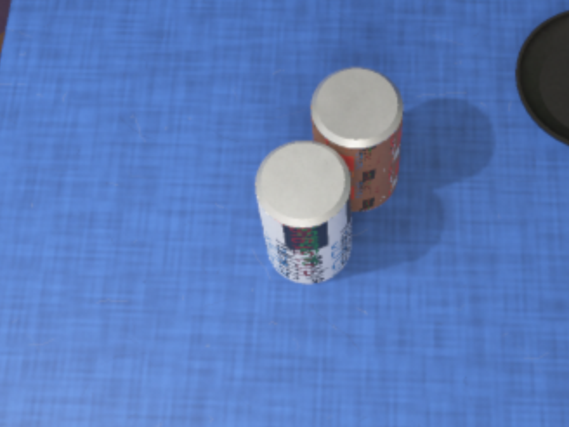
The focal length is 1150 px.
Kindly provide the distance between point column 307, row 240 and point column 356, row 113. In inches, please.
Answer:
3.8
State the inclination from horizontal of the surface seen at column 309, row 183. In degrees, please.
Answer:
0
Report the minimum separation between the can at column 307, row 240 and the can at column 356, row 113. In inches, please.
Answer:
0.2
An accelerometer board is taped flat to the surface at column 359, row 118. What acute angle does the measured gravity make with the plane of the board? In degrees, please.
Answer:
90
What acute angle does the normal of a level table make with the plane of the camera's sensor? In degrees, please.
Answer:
67
